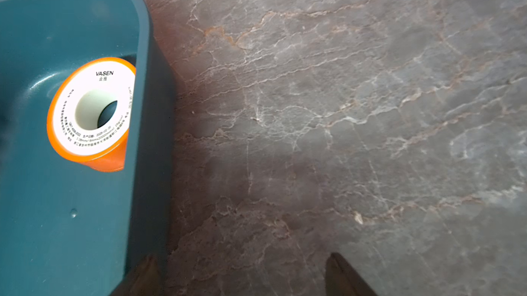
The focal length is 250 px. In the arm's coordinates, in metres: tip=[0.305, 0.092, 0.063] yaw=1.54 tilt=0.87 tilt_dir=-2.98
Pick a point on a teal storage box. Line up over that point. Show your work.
Teal storage box: pixel (15, 234)
Spot straight below the gripper: (259, 259)
Error right in the image ≈ -0.165 m
Error up in the image ≈ 0.011 m
Image right, in the arm's axes = (cos(yaw), sin(yaw)) = (cos(1.54), sin(1.54)) = (0.031, 1.000)
Image up, in the arm's axes = (-sin(yaw), cos(yaw)) = (-1.000, 0.031)
Move = error right × image right + error up × image up = -0.165 × (0.031, 1.000) + 0.011 × (-1.000, 0.031) = (-0.016, -0.165) m
Target = tip + move = (0.305, 0.092) + (-0.016, -0.165) = (0.289, -0.073) m
Length of the move = √((-0.016)² + (-0.165)²) = 0.166 m
Lined up before the move (within 0.02 m)? 0.166 ≥ 0.02, so no
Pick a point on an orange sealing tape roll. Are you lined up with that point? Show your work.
Orange sealing tape roll: pixel (88, 138)
Spot straight below the gripper: (259, 259)
Error right in the image ≈ -0.101 m
Error up in the image ≈ 0.063 m
Image right, in the arm's axes = (cos(yaw), sin(yaw)) = (cos(1.54), sin(1.54)) = (0.031, 1.000)
Image up, in the arm's axes = (-sin(yaw), cos(yaw)) = (-1.000, 0.031)
Move = error right × image right + error up × image up = -0.101 × (0.031, 1.000) + 0.063 × (-1.000, 0.031) = (-0.066, -0.099) m
Target = tip + move = (0.305, 0.092) + (-0.066, -0.099) = (0.239, -0.007) m
Length of the move = √((-0.066)² + (-0.099)²) = 0.119 m
Lined up (within 0.02 m)? 0.119 ≥ 0.02, so no
